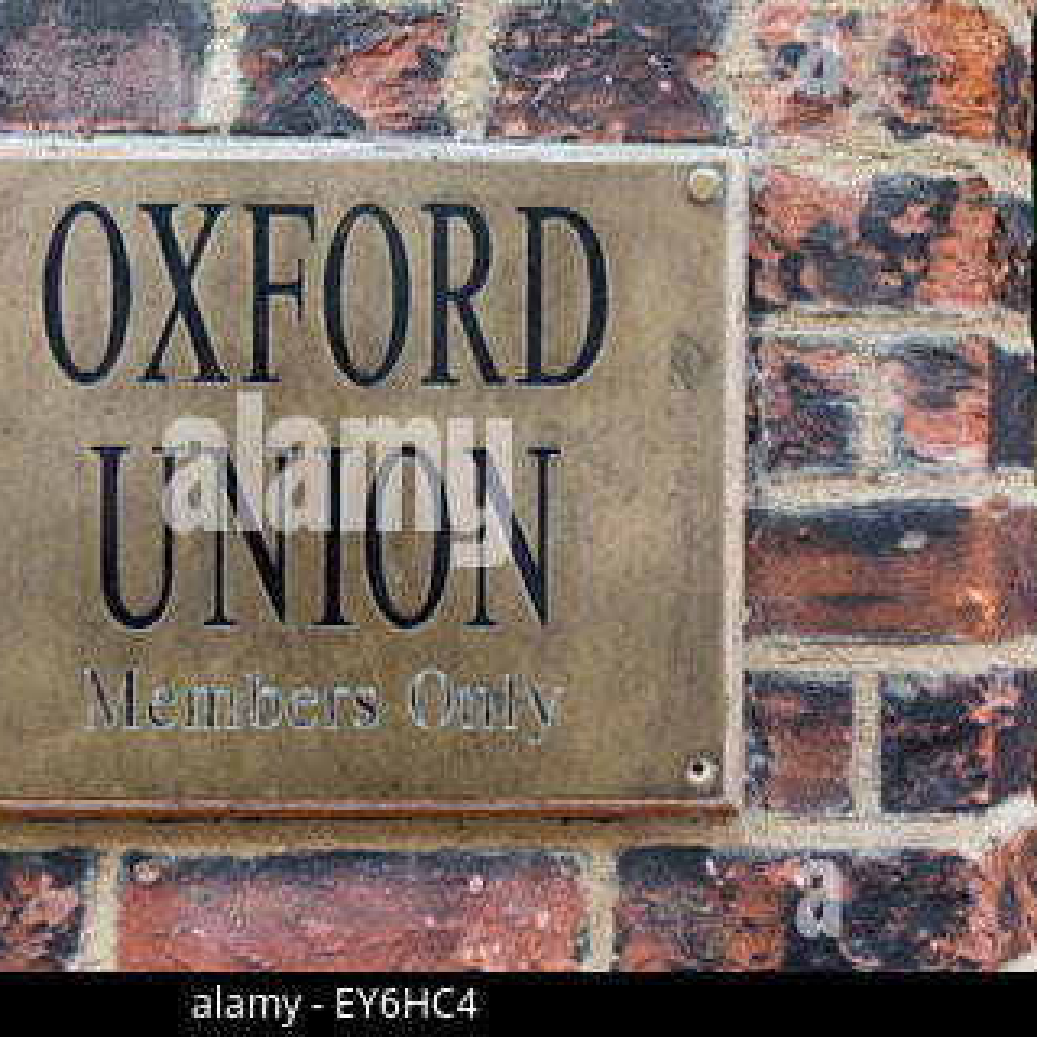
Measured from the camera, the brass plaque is 100.0 cm away.
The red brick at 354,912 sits 101.4 cm from the camera.
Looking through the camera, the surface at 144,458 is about 99.9 cm away.
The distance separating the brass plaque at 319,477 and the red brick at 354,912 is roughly 20.4 cm.
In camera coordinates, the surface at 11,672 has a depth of 100.1 cm.
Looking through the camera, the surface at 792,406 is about 101.7 cm away.
